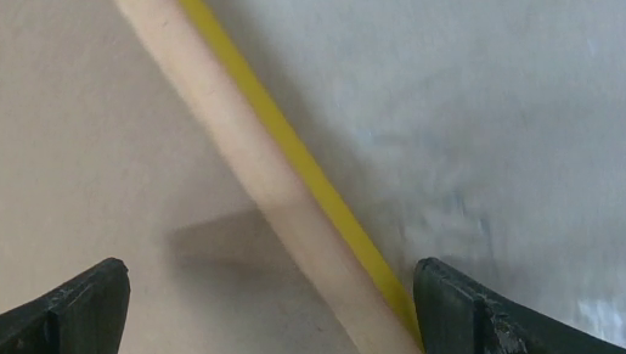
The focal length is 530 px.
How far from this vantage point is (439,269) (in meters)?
0.135

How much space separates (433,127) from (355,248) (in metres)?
0.039

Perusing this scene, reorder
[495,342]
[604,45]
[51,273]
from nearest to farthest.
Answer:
[495,342], [604,45], [51,273]

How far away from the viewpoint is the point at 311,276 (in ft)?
0.485

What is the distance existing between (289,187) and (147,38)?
0.190 feet

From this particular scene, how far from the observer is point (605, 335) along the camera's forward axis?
0.472 feet

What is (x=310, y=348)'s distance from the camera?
0.160m

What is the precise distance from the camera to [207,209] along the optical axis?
0.530 ft

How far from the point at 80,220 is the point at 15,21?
6.7cm

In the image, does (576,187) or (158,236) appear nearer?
(576,187)

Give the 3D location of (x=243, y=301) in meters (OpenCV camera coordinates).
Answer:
(-0.022, 0.039, 0.164)

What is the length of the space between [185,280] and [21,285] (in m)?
0.069

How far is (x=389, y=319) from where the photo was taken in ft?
0.473

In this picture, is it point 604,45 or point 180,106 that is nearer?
point 604,45

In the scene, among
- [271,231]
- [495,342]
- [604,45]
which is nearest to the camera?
[495,342]

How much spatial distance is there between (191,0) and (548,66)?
3.79 inches

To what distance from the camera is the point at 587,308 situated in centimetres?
14.4

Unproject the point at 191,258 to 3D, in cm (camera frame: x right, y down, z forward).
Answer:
(-3.9, 2.6, 16.6)

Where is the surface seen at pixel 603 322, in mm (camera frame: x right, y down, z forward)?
(78, 39, 143)

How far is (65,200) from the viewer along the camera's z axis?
0.571ft

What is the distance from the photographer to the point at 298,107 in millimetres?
154

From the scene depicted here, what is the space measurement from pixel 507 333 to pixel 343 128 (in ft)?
0.251

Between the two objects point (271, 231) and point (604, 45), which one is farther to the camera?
point (271, 231)
